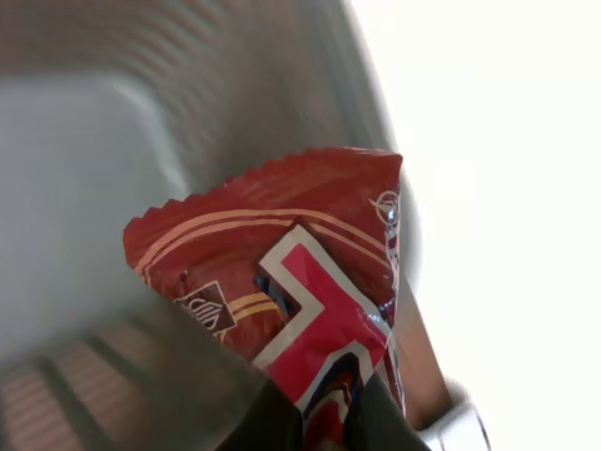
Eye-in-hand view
[request] Estimate depth: pixel x=589, y=399. Roughly is fine. Tell me briefly.
[reply] Somewhere near 53 cm.
[request] From where this photo was taken, how far away is pixel x=595, y=308? Roughly is fine. Tell me briefly.
[reply] Estimated at 49 cm.
[request] Which one is more in the foreground, pixel x=237, y=311 or pixel x=155, y=104? Tell me briefly.
[reply] Pretty sure it's pixel x=237, y=311.
[request] how far away is pixel x=443, y=189 from the camera in this shot
Roughly is fine. Tell me briefly.
[reply] Somewhere near 58 cm.
[request] How far is pixel x=92, y=139 from me, looking through this camera? Roughly is fine. Tell me briefly.
[reply] Looks like 40 cm.
[request] From the camera, how far is pixel x=446, y=44? Roughly is fine. Tell me briefly.
[reply] Depth: 50 cm.
